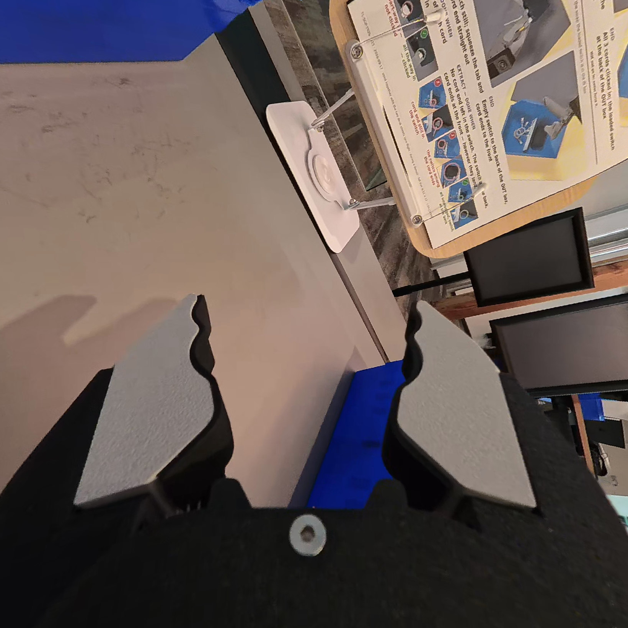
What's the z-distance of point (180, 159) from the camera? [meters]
0.287 m.
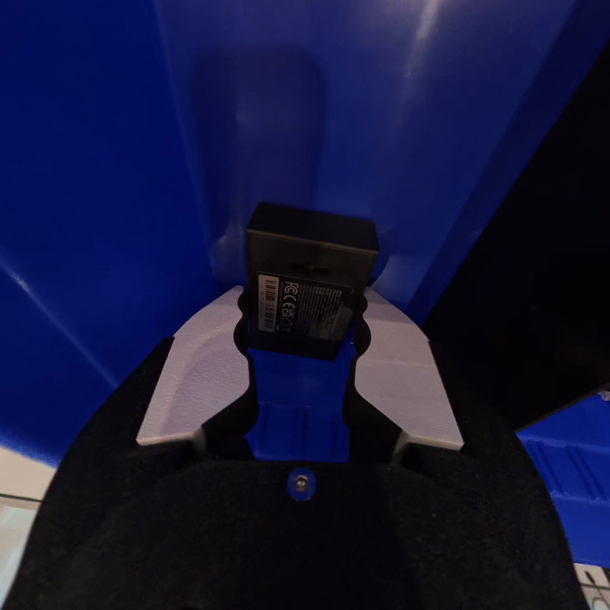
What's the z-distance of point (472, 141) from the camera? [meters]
0.092 m.
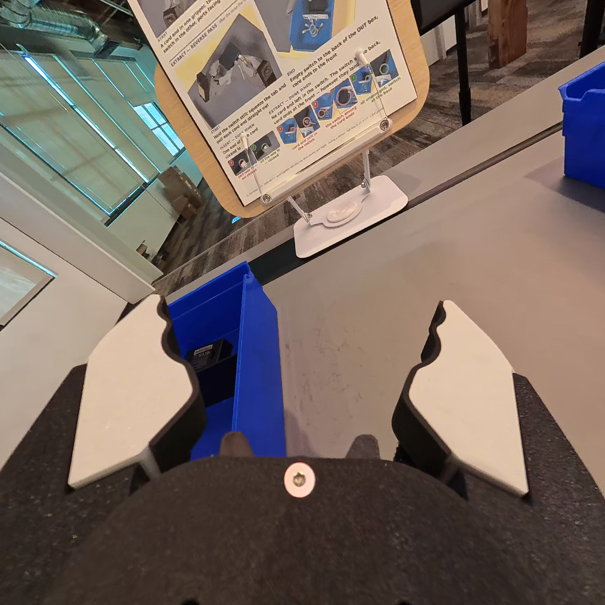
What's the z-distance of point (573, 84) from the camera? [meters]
0.265 m.
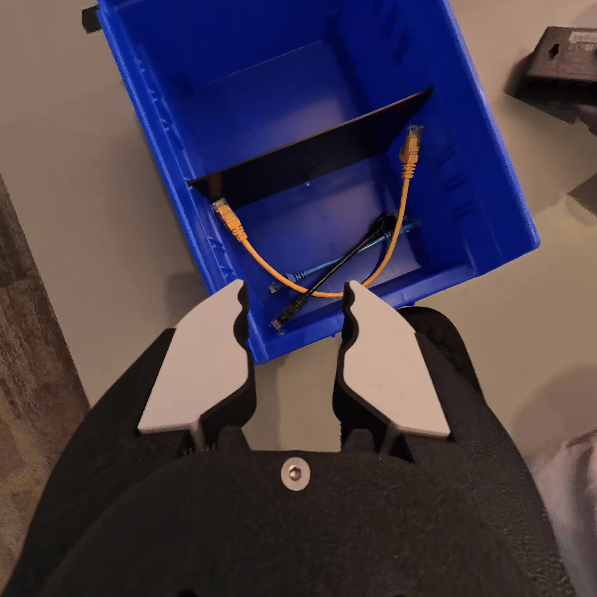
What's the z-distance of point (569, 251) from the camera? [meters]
0.268 m.
